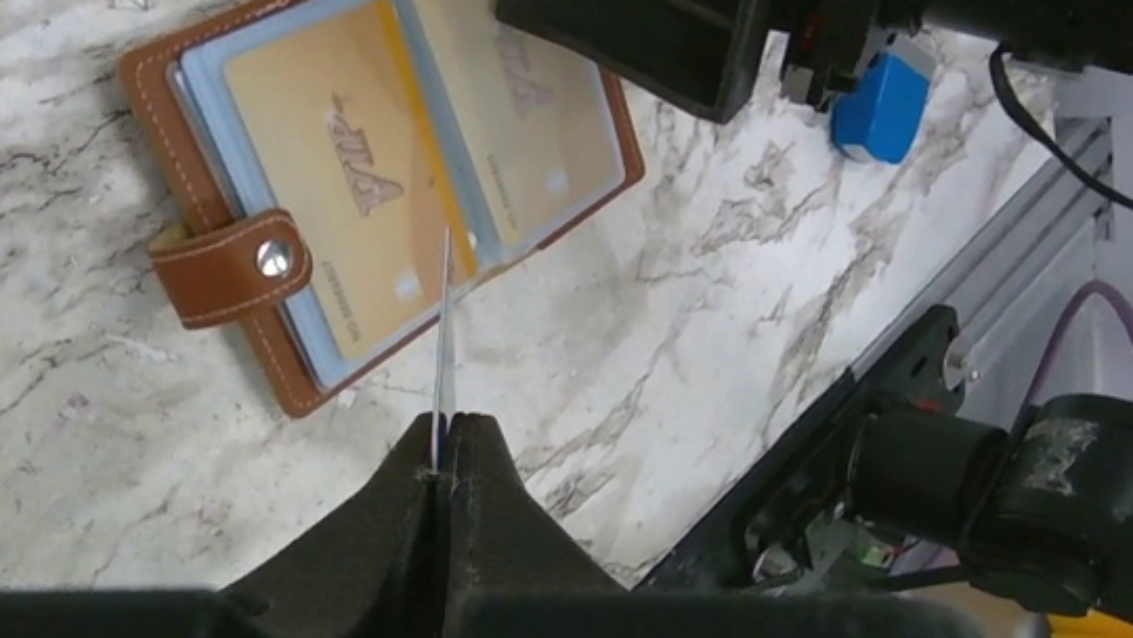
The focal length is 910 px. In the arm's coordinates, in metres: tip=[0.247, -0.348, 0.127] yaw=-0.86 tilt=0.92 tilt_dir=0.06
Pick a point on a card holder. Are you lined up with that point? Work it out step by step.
Card holder: at (462, 108)
Where the gripper would land if it went straight down: (185, 326)
Gap right in the picture ≈ 0.081 m
Gap up in the picture ≈ 0.058 m
Picture right, in the arm's axes = (cos(yaw), sin(yaw)) = (cos(-0.86), sin(-0.86)) = (0.652, -0.758)
Picture up, in the arm's axes = (-sin(yaw), cos(yaw)) = (0.758, 0.652)
Move = gap right × picture right + gap up × picture up = 0.081 × (0.652, -0.758) + 0.058 × (0.758, 0.652) = (0.097, -0.024) m
Target = tip + move = (0.247, -0.348) + (0.097, -0.024) = (0.344, -0.372) m
Length of the move = √(0.097² + (-0.024)²) = 0.100 m
Lined up (within 0.02 m)? 0.100 ≥ 0.02, so no
